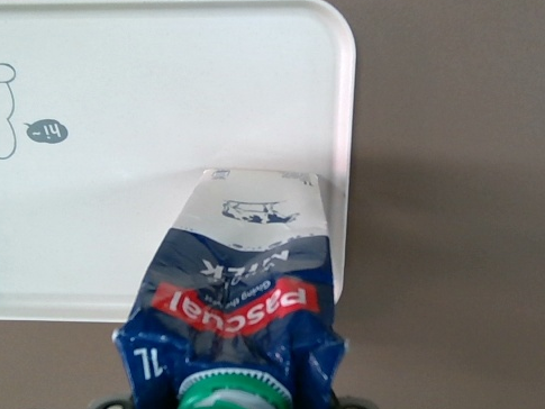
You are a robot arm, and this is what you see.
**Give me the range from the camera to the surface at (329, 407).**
The range from the camera to the surface at (329, 407) is 118 mm.

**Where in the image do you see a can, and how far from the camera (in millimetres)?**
I can't tell, because I don't see any can.

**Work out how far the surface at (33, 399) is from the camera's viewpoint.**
The surface at (33, 399) lies at roughly 364 mm from the camera.

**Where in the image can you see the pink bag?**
I don't see any pink bag in this image.

